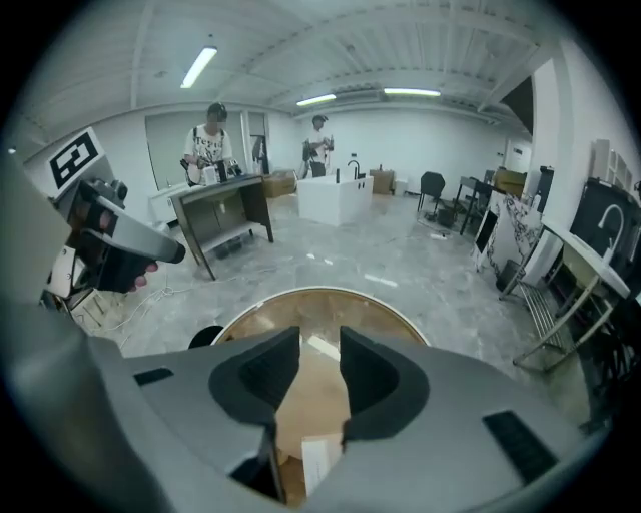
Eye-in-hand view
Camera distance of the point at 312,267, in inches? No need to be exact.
around 50 inches
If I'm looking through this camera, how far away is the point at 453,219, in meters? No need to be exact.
around 1.88 meters
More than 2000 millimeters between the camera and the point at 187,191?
no
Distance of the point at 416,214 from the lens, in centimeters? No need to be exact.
around 244 centimeters
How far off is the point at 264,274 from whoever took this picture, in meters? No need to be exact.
around 1.21 meters
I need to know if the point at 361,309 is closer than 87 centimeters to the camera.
yes
